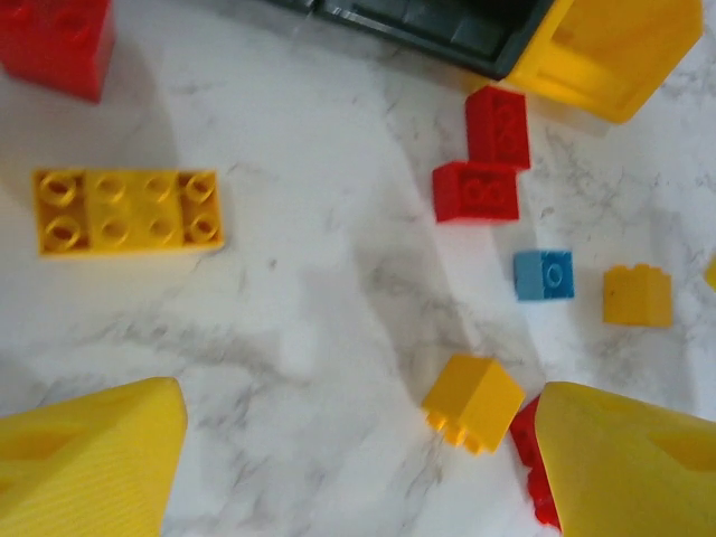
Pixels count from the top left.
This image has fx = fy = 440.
Need the farther of the yellow eight-stud lego at (x=126, y=210) and point (x=255, y=109) from the camera.
(A) the yellow eight-stud lego at (x=126, y=210)
(B) point (x=255, y=109)
Answer: B
Tell me the distance from the viewpoint to point (x=26, y=35).
(A) 7 cm
(B) 27 cm
(C) 14 cm
Answer: C
What's the range from the camera to point (x=602, y=94)?
(A) 29 cm
(B) 19 cm
(C) 8 cm
(D) 12 cm
Answer: A
Which one is less deep in the scene, point (x=407, y=246) or point (x=561, y=154)?
(A) point (x=561, y=154)
(B) point (x=407, y=246)
Answer: B
Does point (x=293, y=188) fall at a range of less than 10 cm from the camera?
(A) Yes
(B) No
Answer: B
how far away is point (x=273, y=62) from the camera in this shot
(A) 11 cm
(B) 15 cm
(C) 22 cm
Answer: C
